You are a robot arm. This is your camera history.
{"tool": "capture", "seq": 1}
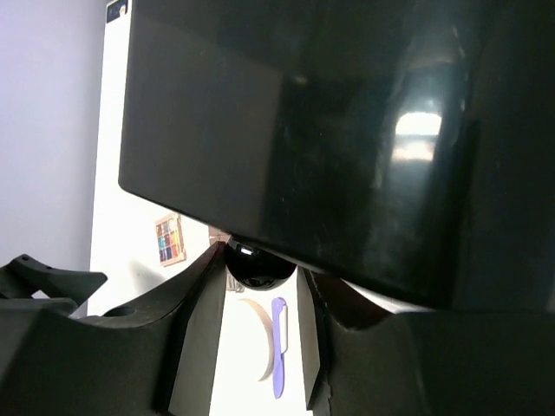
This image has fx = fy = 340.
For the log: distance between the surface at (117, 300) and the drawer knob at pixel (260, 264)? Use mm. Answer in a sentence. The actual distance between the surface at (117, 300) and the drawer knob at pixel (260, 264) is close to 620 millimetres.
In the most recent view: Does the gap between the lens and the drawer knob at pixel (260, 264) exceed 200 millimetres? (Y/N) N
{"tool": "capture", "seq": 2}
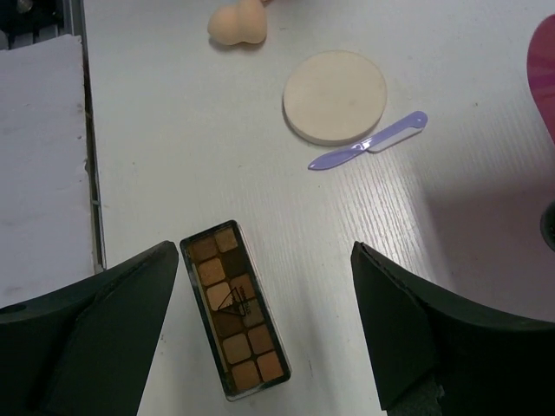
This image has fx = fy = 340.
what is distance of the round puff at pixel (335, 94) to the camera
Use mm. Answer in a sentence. The round puff at pixel (335, 94) appears at a camera distance of 291 millimetres.
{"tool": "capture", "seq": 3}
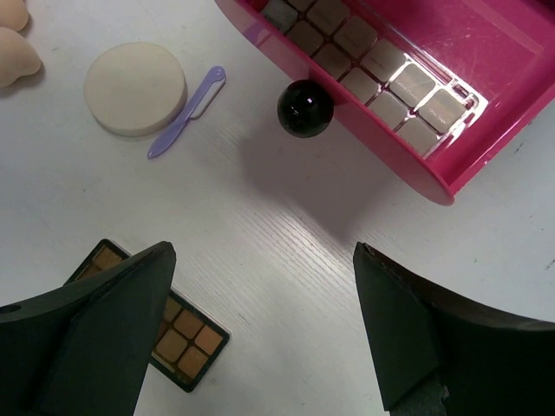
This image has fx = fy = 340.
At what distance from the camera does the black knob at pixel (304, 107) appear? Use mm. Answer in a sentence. The black knob at pixel (304, 107) sits 179 millimetres from the camera.
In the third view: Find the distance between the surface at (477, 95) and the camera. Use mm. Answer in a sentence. Measured from the camera, the surface at (477, 95) is 181 millimetres away.
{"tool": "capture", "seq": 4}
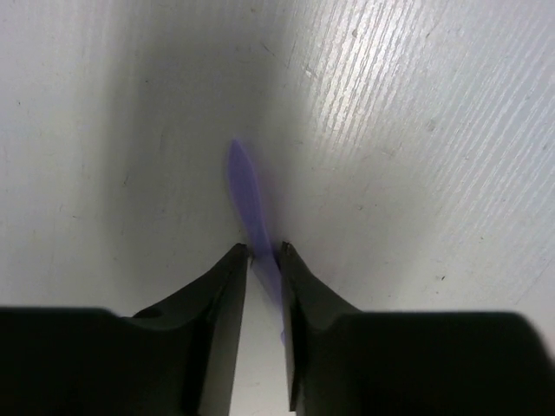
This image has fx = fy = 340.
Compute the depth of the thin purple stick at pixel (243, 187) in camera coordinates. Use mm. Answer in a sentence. The image puts the thin purple stick at pixel (243, 187) at a depth of 136 millimetres.
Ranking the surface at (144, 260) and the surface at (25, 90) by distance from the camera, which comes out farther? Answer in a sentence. Between the surface at (144, 260) and the surface at (25, 90), the greater distance from the camera belongs to the surface at (144, 260).
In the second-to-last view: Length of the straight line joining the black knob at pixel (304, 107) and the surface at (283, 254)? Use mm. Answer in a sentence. Measured point to point, the black knob at pixel (304, 107) and the surface at (283, 254) are 136 millimetres apart.
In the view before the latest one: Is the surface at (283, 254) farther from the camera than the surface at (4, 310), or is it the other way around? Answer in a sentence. Seen from the camera, of the surface at (283, 254) and the surface at (4, 310) the further one is the surface at (283, 254).
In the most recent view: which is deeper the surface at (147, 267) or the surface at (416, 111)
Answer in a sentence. Out of the surface at (147, 267) and the surface at (416, 111), the one further from the camera is the surface at (147, 267).
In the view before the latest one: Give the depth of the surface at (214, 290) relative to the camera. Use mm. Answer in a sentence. The surface at (214, 290) is at a depth of 273 millimetres.
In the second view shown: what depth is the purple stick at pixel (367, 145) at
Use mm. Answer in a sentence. Relative to the camera, the purple stick at pixel (367, 145) sits at a depth of 284 millimetres.
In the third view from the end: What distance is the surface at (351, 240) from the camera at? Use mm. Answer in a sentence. As far as I can tell, the surface at (351, 240) is 272 millimetres from the camera.
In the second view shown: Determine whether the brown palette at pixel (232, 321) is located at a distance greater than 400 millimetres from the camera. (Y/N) N
